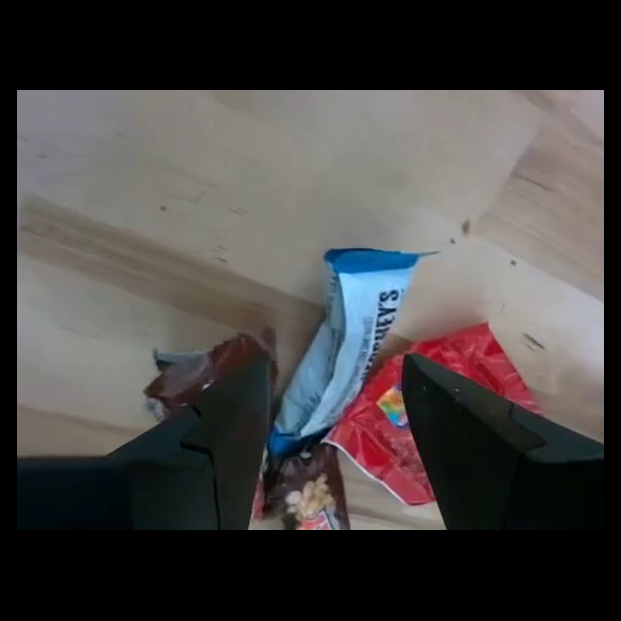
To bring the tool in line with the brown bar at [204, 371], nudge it left.
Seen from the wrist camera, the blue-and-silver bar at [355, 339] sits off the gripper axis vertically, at 0.003 m up.
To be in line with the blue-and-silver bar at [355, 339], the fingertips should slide 0.003 m to the right.
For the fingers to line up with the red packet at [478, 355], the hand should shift 0.054 m to the right.
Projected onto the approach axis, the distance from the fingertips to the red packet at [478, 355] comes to 0.040 m.
